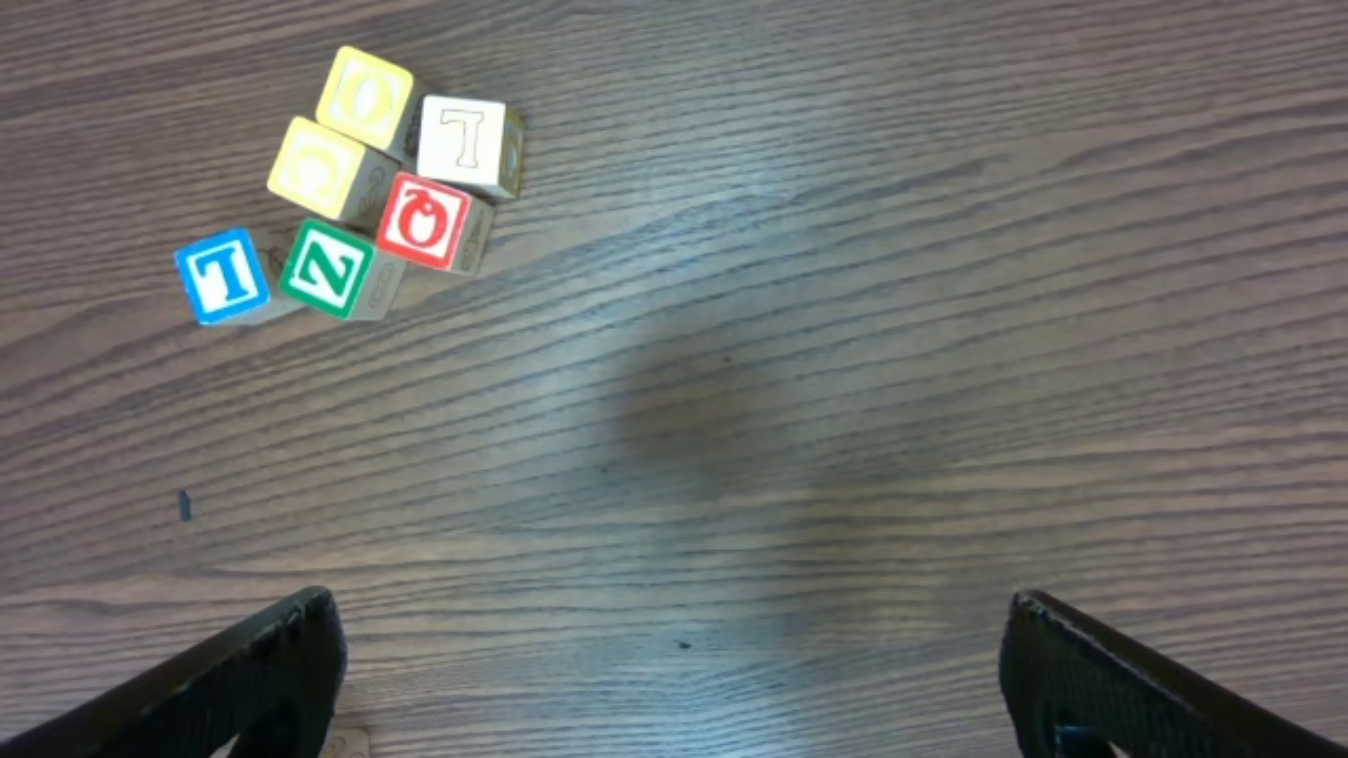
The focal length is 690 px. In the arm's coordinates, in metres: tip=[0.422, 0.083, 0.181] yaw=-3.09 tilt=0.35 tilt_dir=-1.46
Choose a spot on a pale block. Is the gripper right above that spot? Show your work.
Pale block: pixel (470, 150)
Going straight down, the gripper lands at: (680, 423)
Gap right in the image ≈ -0.077 m
Gap up in the image ≈ 0.104 m
Image right, in the arm's axes = (cos(yaw), sin(yaw)) = (cos(-3.09), sin(-3.09)) = (-0.999, -0.052)
Image up, in the arm's axes = (-sin(yaw), cos(yaw)) = (0.052, -0.999)
Move = gap right × image right + gap up × image up = -0.077 × (-0.999, -0.052) + 0.104 × (0.052, -0.999) = (0.082, -0.100) m
Goal = tip + move = (0.422, 0.083) + (0.082, -0.100) = (0.504, -0.017) m
Distance to move = √(0.082² + (-0.100)²) = 0.129 m
Lined up (within 0.02 m)? 0.129 ≥ 0.02, so no
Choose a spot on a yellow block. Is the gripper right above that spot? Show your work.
Yellow block: pixel (367, 91)
Going straight down, the gripper lands at: (680, 423)
Gap right in the image ≈ -0.114 m
Gap up in the image ≈ 0.125 m
Image right, in the arm's axes = (cos(yaw), sin(yaw)) = (cos(-3.09), sin(-3.09)) = (-0.999, -0.052)
Image up, in the arm's axes = (-sin(yaw), cos(yaw)) = (0.052, -0.999)
Move = gap right × image right + gap up × image up = -0.114 × (-0.999, -0.052) + 0.125 × (0.052, -0.999) = (0.120, -0.119) m
Goal = tip + move = (0.422, 0.083) + (0.120, -0.119) = (0.542, -0.036) m
Distance to move = √(0.120² + (-0.119)²) = 0.169 m
Lined up (within 0.02 m)? 0.169 ≥ 0.02, so no
